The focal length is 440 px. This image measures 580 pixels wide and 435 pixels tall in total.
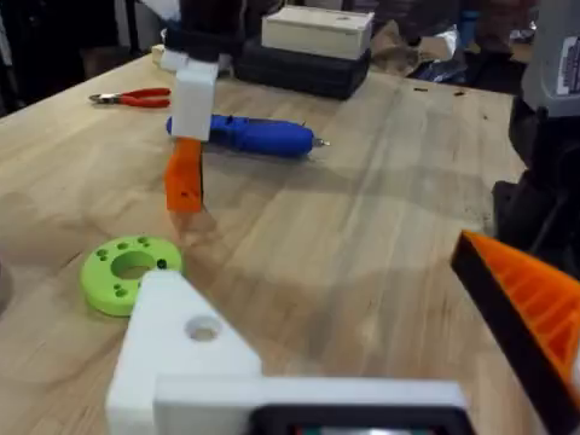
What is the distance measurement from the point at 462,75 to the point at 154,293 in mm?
1821

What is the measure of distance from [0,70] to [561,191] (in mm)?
3002

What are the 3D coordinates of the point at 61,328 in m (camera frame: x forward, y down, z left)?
(0.339, 0.089, 0.184)

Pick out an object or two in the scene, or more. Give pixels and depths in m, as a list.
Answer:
- bare white holder (185,351): 0.115 m

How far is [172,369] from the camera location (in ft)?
0.35

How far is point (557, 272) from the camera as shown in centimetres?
18.0

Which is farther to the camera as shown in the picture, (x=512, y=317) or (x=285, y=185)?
(x=285, y=185)

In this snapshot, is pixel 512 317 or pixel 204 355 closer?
pixel 204 355

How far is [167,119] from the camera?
0.68 meters

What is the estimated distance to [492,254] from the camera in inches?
7.23

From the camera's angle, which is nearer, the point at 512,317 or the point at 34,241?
the point at 512,317

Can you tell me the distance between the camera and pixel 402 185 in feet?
1.88

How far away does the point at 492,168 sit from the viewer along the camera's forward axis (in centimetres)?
63.2

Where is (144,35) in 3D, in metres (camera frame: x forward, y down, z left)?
(2.811, -1.184, 0.949)

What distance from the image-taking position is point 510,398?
334 millimetres

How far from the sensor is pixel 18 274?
0.38m

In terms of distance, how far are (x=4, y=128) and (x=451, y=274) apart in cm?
62.8

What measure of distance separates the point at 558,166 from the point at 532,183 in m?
0.04
